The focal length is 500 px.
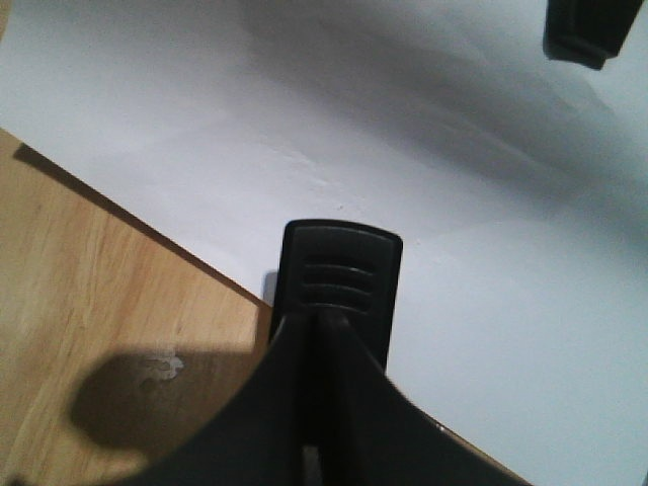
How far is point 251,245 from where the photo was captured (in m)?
0.22

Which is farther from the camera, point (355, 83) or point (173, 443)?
point (355, 83)

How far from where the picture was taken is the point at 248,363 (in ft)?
0.67

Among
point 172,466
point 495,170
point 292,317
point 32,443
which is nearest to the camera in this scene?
point 172,466

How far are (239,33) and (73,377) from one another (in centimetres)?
17.5

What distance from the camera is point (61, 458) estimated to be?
0.19m

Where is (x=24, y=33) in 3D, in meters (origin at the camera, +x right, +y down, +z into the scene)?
(-0.143, -0.098, 0.255)

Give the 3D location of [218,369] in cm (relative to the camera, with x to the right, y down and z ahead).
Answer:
(-3.6, 5.7, 20.3)

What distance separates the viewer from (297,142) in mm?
235

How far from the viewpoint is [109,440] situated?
0.20 meters

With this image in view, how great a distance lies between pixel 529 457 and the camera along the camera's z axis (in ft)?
0.64

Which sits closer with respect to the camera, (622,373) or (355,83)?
(622,373)

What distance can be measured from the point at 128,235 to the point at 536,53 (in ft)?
0.71

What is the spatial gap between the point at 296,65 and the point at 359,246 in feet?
0.48

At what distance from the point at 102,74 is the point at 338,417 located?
225 mm

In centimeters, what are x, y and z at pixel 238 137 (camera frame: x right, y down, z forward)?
(-3.3, -4.2, 23.5)

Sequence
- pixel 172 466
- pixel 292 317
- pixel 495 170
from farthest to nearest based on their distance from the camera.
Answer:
pixel 495 170
pixel 292 317
pixel 172 466

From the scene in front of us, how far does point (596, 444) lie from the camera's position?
19.7 centimetres

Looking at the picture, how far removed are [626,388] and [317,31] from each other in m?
0.21

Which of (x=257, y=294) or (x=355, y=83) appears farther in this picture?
(x=355, y=83)

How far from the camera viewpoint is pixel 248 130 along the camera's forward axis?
236mm

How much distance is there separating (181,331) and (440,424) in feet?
0.36

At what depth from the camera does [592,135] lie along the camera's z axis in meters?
0.23
